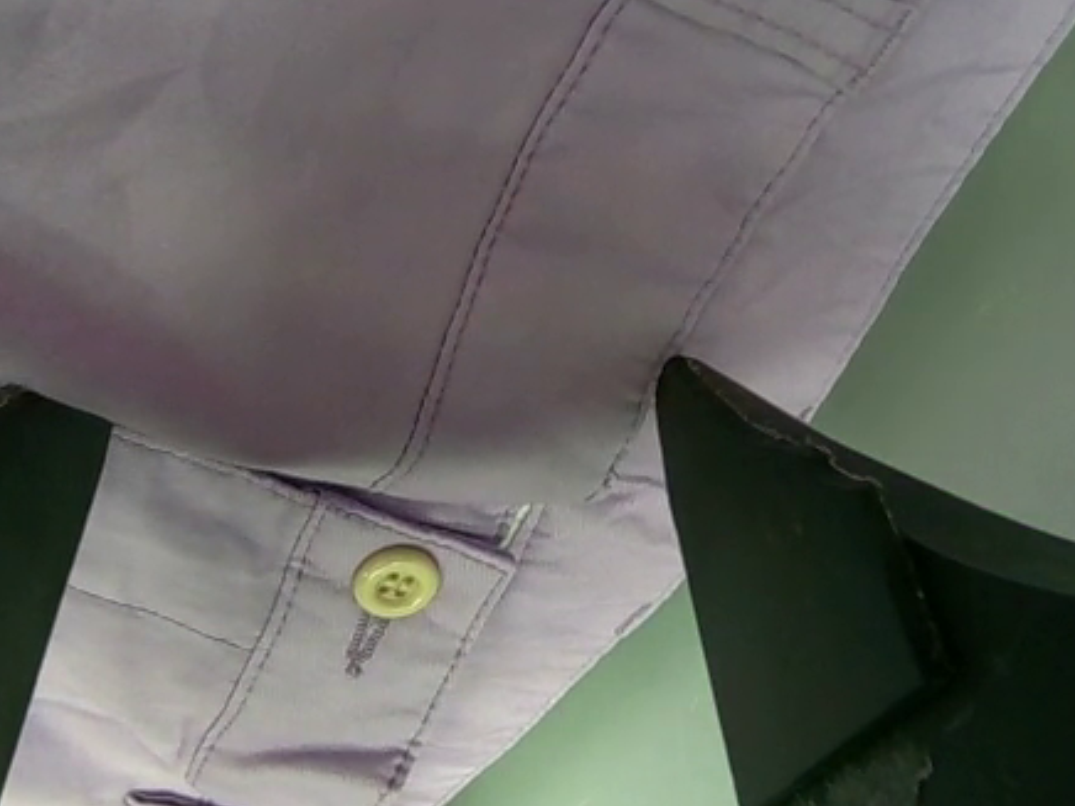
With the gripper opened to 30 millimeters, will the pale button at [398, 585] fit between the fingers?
Yes.
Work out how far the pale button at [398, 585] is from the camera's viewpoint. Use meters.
The camera is 0.167 meters from the pale button at [398, 585].
